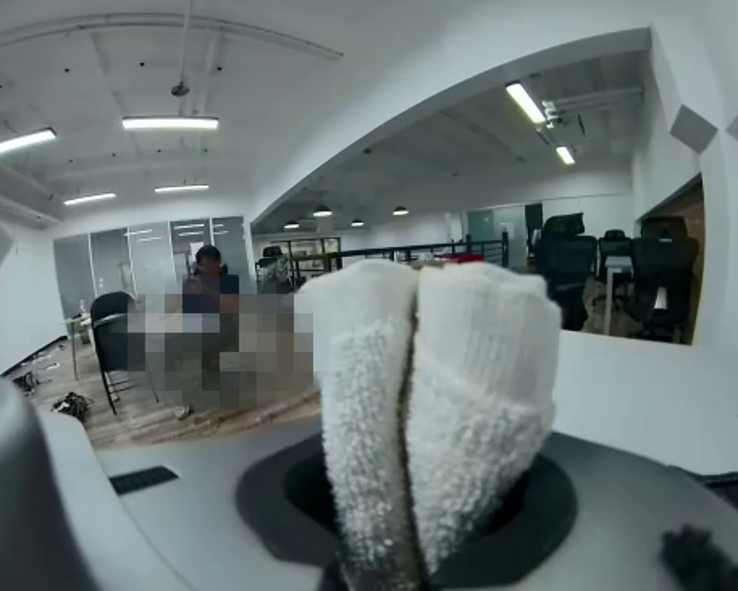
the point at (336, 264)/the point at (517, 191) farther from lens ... The point at (517, 191)
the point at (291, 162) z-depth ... 3.66 meters
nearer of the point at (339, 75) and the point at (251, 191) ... The point at (339, 75)
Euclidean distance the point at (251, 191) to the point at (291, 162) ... 3.12 meters
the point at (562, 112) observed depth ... 2.11 meters
